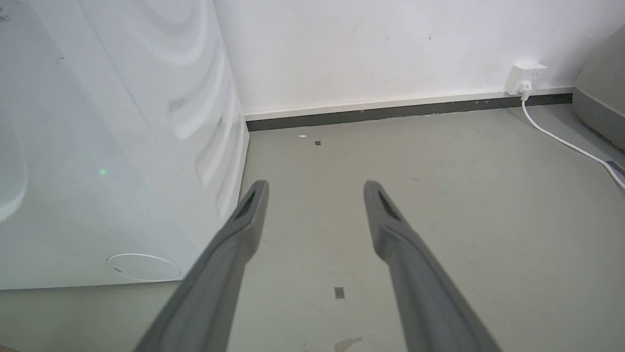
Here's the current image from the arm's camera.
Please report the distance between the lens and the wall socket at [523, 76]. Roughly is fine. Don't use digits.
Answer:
Seventy-one centimetres
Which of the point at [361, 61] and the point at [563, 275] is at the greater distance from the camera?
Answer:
The point at [361, 61]
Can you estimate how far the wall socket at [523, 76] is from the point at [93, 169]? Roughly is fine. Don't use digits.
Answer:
One hundred four centimetres
